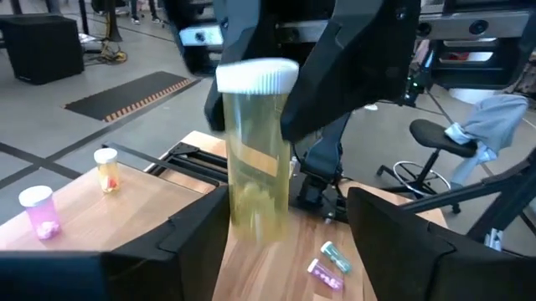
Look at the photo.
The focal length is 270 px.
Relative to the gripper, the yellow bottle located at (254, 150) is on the left.
